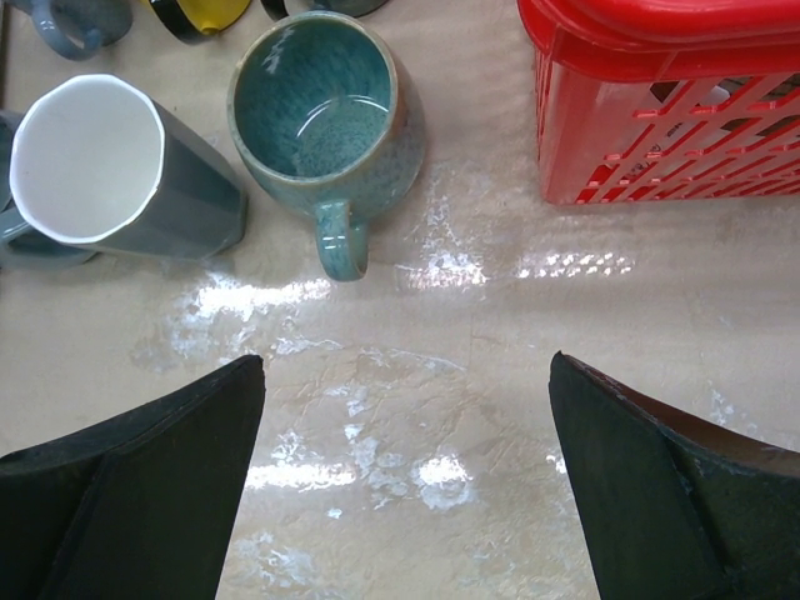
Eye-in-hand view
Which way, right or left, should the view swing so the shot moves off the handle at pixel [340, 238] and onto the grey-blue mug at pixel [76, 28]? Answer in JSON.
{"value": "left"}

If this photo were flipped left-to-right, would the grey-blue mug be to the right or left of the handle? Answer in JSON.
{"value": "right"}

